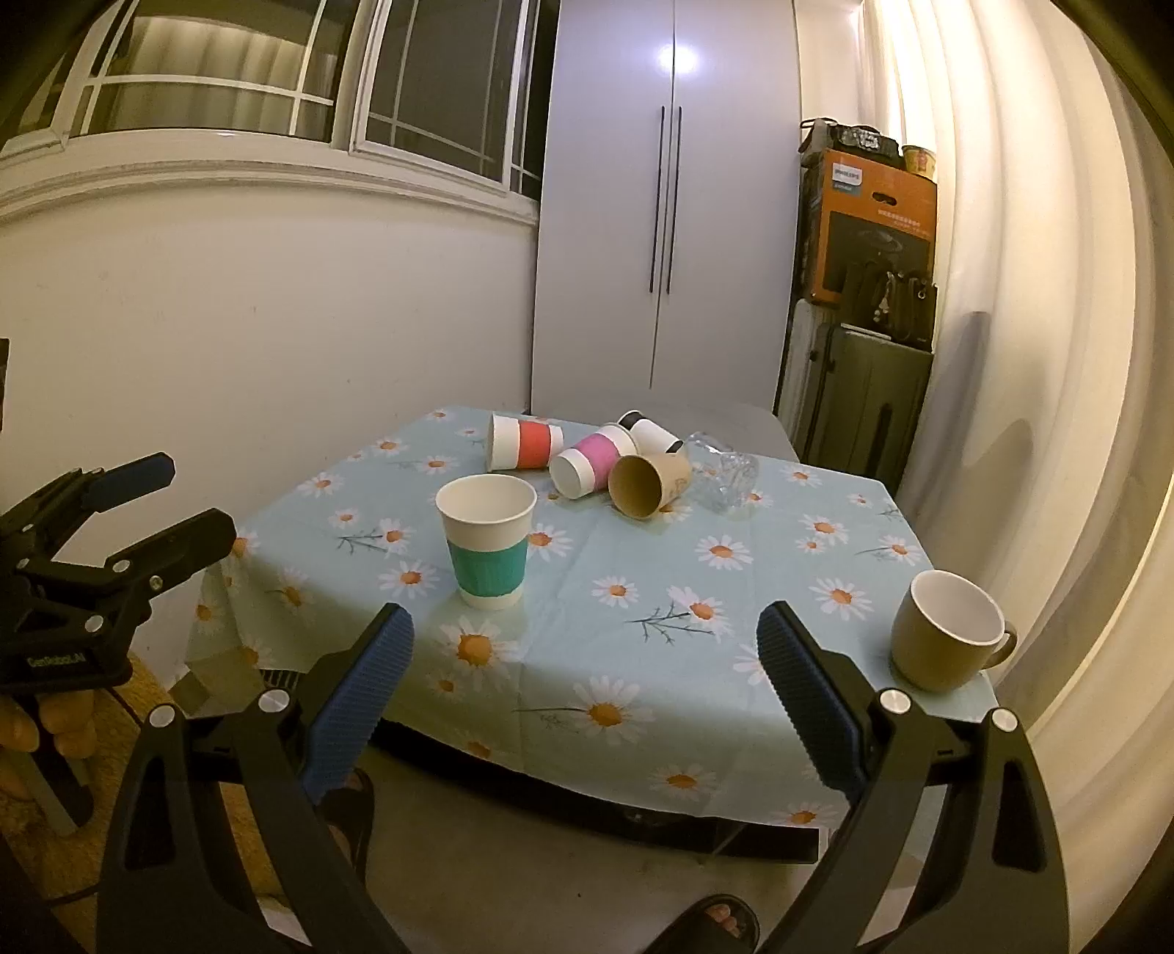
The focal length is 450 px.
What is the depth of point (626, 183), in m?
1.428
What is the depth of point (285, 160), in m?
0.518
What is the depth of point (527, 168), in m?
1.458
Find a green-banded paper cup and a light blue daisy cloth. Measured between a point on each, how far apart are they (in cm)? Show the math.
Green-banded paper cup: at (483, 541), depth ≈ 30.7 cm
Light blue daisy cloth: at (621, 684), depth ≈ 28.8 cm
Offset in the image plane ≈ 13.6 cm
Depth offset = 30.7 − 28.8 = 1.9 cm
Straight-line distance = √(offset in the image plane² + depth offset²) = √(13.6² + 1.9²) = 13.7 cm
